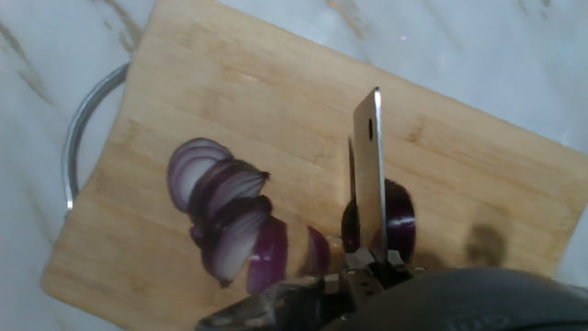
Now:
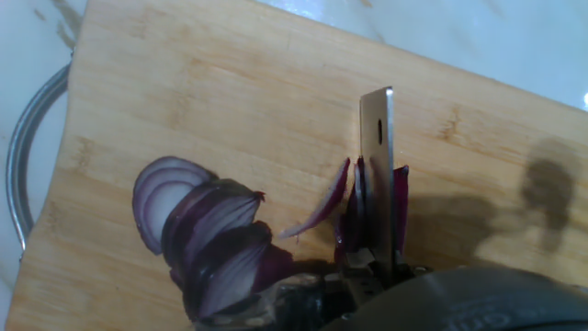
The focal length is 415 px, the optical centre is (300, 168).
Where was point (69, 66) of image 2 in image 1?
[128, 64]
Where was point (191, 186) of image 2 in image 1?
[216, 160]
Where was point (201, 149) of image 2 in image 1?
[224, 135]
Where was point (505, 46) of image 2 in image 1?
[463, 77]
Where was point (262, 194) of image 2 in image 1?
[268, 174]
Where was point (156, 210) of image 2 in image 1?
[186, 177]
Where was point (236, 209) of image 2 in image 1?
[248, 181]
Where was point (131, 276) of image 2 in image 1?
[157, 233]
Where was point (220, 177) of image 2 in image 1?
[236, 158]
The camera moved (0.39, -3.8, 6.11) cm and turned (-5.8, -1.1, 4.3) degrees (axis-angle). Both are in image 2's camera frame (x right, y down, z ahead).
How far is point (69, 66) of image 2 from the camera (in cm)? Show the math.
Same point in image 1: (128, 64)
Lens distortion: small
Corrected for the turn = (128, 64) rotated by (5.8, 1.1, -4.3) degrees = (123, 33)
Disparity in x = 123 − 69 = 54 px
Pixels from centre = 123 − 300 = -177 px
Depth = (focal length × move right − pixels from centre × move ahead) ÷ disparity = (415 × 0.39 − (-177) × 6.11) ÷ 54 = (161.85 − (-1081.47)) ÷ 54 = 1243.32 ÷ 54 = 23.0 cm
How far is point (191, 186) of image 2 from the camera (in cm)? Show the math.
Same point in image 1: (216, 160)
Lens distortion: small
Corrected for the turn = (216, 160) rotated by (5.8, 1.1, -4.3) degrees = (222, 124)
Disparity in y = 124 − 186 = -62 px
Pixels from centre = 124 − 168 = -44 px
Depth = (focal length × move down − pixels from centre × move ahead) ÷ disparity = (415 × (-3.8) − (-44) × 6.11) ÷ (-62) = (-1577 − (-268.84)) ÷ (-62) = -1308.16 ÷ (-62) = 21.1 cm
